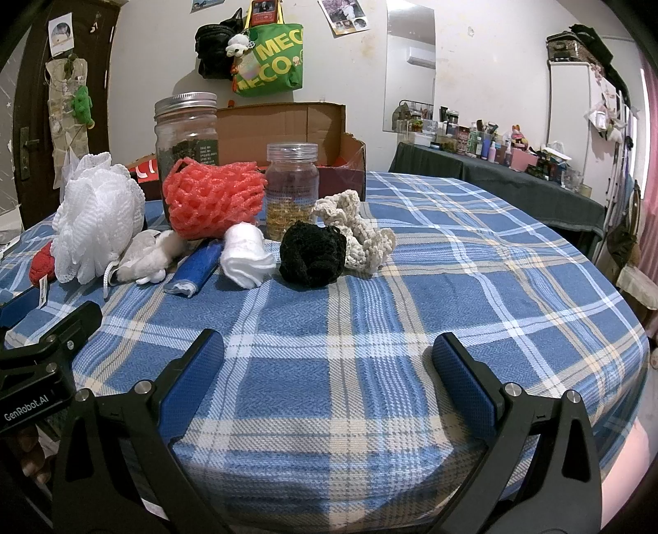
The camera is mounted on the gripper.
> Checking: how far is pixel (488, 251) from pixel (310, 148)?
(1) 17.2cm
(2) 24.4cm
(1) 17.2cm
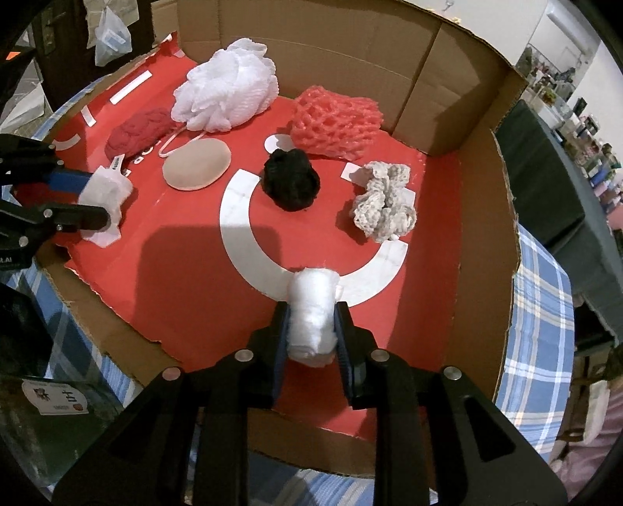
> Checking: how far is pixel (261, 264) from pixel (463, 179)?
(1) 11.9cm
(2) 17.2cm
(2) 17.2cm
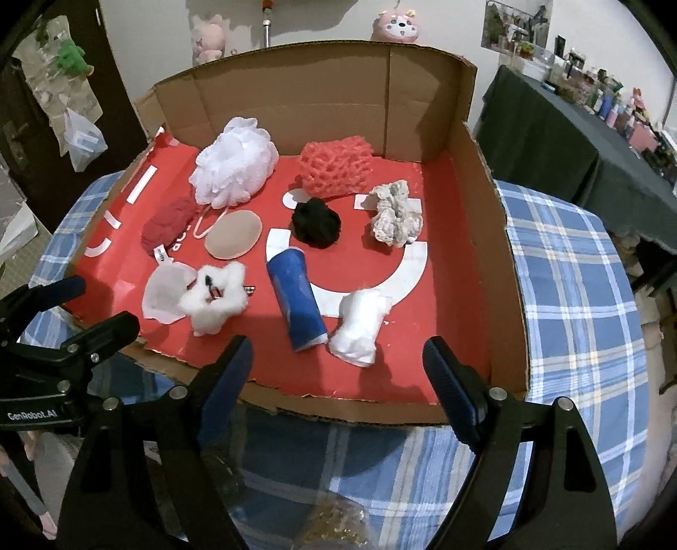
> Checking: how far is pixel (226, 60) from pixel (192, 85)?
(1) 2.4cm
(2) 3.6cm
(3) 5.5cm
(3) 5.5cm
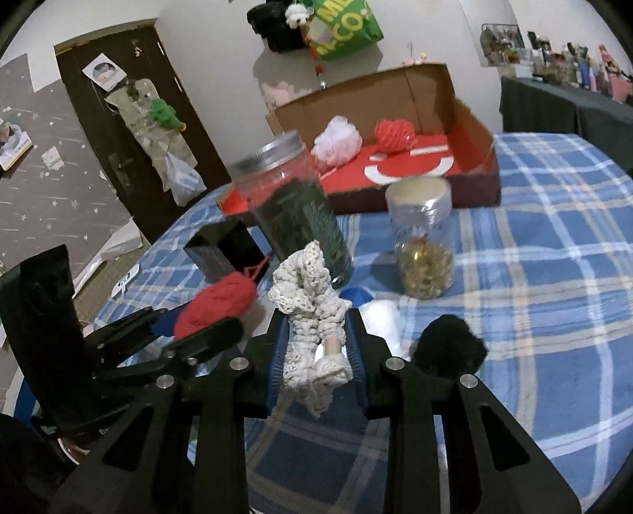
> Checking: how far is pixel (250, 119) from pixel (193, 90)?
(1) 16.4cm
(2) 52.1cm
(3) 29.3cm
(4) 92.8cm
(2) 52.1cm
